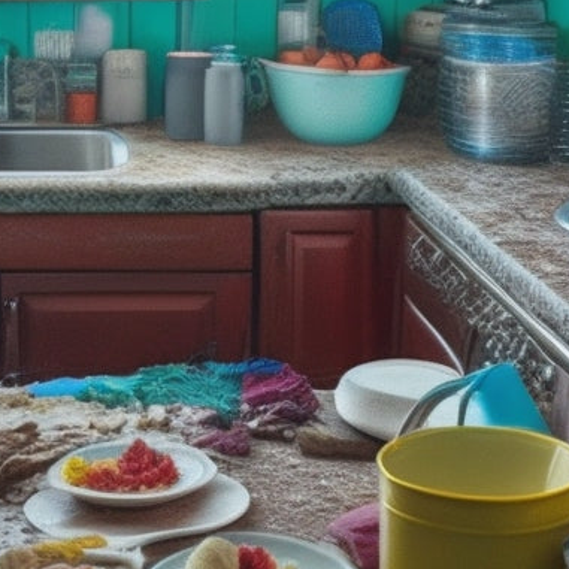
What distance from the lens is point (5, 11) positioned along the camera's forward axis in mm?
4490

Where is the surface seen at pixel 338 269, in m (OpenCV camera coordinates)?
(0.12, -0.03, 3.87)

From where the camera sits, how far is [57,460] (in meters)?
2.11

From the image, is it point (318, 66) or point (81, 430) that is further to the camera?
point (318, 66)

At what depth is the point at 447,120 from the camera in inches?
163

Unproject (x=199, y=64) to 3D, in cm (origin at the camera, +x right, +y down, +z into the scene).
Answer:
(-21, -54, 429)

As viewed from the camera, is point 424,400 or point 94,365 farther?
point 94,365

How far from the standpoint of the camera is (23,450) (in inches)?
83.8

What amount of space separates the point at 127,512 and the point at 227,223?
1859 mm

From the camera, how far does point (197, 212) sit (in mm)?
3789

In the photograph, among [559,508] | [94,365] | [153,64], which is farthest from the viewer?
[153,64]

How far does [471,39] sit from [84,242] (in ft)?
3.23

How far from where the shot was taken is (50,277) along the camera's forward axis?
3.78m

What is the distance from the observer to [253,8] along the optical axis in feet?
15.1

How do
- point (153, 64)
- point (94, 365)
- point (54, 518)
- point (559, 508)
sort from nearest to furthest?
point (559, 508) < point (54, 518) < point (94, 365) < point (153, 64)

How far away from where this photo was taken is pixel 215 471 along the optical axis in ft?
6.77

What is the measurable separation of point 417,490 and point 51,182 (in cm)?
223

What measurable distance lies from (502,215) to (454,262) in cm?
13

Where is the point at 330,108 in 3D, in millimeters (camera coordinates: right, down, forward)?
(111, -421, 4191)

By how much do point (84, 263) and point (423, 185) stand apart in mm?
747

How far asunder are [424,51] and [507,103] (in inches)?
25.1

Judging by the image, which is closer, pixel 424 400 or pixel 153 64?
pixel 424 400

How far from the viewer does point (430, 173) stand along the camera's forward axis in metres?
3.84
